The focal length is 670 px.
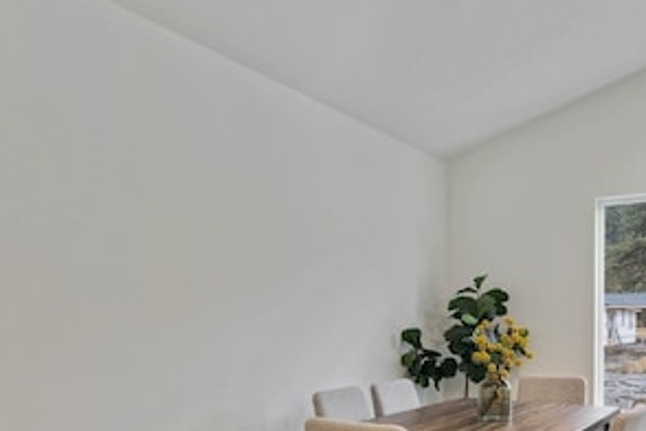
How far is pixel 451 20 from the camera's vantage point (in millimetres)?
3396

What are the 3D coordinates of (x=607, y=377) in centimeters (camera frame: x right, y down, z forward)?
(196, 110, 432)

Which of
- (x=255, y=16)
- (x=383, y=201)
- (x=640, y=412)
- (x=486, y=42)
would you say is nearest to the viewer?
(x=640, y=412)

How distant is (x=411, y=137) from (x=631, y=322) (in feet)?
6.39

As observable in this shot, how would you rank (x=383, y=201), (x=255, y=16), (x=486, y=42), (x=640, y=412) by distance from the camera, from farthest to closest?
(x=383, y=201)
(x=486, y=42)
(x=255, y=16)
(x=640, y=412)

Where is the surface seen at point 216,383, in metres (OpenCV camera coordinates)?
(-0.49, 0.79, 3.08)

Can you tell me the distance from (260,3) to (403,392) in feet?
6.60

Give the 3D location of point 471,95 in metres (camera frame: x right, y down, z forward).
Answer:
(0.92, -0.72, 4.19)

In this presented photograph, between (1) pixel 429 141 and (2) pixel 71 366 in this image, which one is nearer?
(2) pixel 71 366

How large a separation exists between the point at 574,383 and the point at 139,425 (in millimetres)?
2336

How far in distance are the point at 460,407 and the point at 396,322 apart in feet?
4.06

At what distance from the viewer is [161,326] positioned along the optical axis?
2871mm

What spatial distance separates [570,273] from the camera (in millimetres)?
4451

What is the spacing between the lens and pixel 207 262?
3.12 meters

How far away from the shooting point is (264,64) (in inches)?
136

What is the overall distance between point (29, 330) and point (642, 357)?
3690 millimetres

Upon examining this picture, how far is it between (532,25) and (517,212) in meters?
1.55

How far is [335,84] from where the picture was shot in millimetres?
3779

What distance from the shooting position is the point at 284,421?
3.43 metres

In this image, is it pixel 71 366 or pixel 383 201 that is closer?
pixel 71 366

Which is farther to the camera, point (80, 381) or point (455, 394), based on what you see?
point (455, 394)

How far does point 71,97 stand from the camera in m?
2.68

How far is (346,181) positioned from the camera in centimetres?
410
